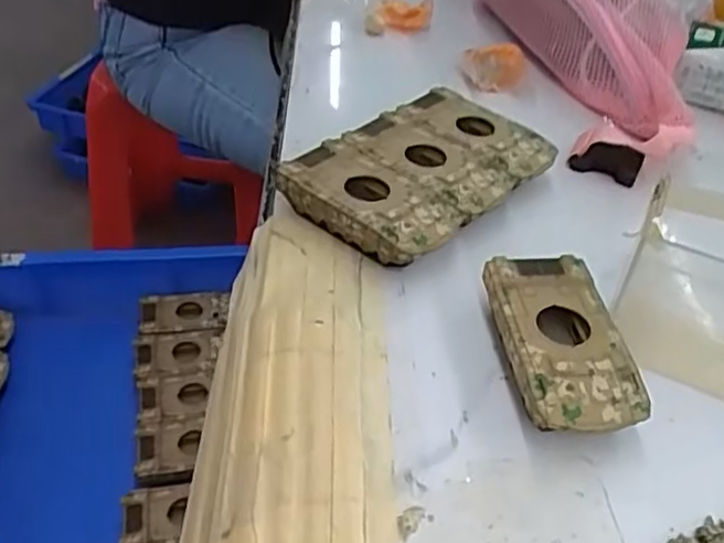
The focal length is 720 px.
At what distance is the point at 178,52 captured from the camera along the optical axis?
3.038ft

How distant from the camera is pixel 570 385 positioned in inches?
11.59

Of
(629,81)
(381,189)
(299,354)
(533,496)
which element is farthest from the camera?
(629,81)

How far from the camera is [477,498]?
0.279 m

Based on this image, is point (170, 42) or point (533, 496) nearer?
point (533, 496)

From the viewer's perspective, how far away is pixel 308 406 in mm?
296

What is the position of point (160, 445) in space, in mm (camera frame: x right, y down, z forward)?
(-163, 141, 595)

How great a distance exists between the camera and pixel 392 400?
0.310 metres

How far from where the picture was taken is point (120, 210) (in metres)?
1.585

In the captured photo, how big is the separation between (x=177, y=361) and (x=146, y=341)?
36 mm

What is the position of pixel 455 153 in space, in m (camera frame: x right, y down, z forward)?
(0.054, -0.068, 0.415)

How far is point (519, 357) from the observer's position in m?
0.307

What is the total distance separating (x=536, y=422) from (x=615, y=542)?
0.053m

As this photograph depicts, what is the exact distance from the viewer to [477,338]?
1.107 ft

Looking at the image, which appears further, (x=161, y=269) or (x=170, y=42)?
(x=170, y=42)

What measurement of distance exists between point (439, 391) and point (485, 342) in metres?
0.036

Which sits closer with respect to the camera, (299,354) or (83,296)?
(299,354)

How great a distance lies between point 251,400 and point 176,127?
0.723m

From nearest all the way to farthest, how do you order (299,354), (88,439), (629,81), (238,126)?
(299,354), (629,81), (88,439), (238,126)

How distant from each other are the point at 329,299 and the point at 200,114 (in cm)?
59.8

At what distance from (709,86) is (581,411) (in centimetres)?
34.2

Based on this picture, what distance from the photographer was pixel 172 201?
1.553 m

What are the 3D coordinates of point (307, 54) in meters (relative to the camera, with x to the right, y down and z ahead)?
(-0.042, -0.167, 0.557)
